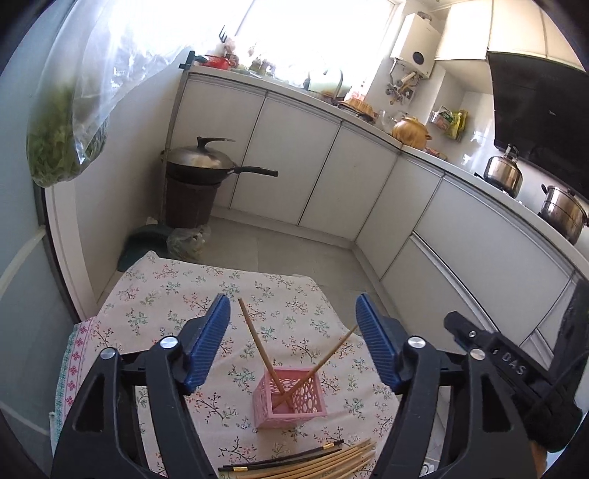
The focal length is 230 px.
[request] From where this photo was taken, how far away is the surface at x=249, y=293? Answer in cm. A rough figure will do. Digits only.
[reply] 49
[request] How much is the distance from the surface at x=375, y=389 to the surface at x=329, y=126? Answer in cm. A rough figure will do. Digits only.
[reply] 109
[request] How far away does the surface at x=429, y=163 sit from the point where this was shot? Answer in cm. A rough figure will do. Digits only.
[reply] 92
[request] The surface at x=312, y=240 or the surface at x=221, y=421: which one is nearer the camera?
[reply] surface at x=221, y=421
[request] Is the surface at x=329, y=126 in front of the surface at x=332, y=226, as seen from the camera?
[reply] yep
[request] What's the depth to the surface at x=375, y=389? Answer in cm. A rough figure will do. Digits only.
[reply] 38
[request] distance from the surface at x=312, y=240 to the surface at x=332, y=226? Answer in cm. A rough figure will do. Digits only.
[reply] 16
